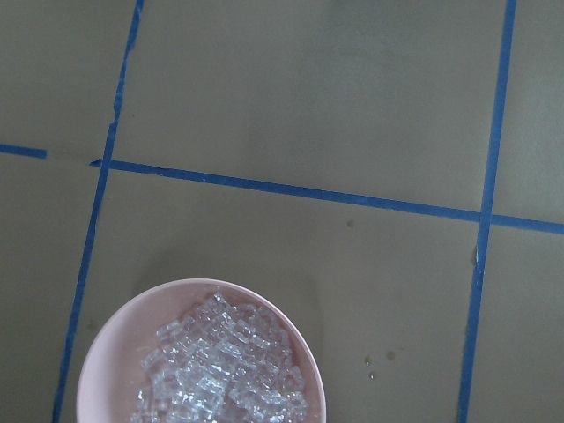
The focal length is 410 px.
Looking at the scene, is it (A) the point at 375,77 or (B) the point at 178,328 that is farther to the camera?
(A) the point at 375,77

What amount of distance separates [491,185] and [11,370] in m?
0.54

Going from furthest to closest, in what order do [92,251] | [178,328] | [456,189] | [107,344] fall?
[92,251], [456,189], [178,328], [107,344]

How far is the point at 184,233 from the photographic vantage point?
435mm

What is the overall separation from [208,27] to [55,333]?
374 mm

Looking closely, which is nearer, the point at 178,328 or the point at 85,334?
the point at 178,328

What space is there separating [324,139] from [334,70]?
0.08 meters

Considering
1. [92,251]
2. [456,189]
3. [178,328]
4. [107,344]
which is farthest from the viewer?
[92,251]

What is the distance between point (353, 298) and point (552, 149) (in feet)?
0.81

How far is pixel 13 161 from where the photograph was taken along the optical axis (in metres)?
0.46

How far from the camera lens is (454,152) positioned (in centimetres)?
41.5

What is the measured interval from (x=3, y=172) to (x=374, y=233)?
42.1cm

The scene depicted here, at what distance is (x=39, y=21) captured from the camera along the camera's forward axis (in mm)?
479

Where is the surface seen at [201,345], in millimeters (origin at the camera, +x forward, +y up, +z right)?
(371, -123, -74)

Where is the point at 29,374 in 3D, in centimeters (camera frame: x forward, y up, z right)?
(43.7, -17.8, -27.3)

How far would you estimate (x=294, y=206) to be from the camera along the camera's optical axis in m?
0.43

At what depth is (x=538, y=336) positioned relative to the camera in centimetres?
39.1

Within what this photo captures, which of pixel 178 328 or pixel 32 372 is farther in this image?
pixel 32 372

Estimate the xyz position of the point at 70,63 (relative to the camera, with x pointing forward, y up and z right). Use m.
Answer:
(0.469, 0.169, -0.244)

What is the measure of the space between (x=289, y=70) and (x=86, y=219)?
0.28m

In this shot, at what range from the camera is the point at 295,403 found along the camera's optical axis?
1.196 feet

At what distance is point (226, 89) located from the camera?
44.6 centimetres

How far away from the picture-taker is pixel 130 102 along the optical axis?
456 mm
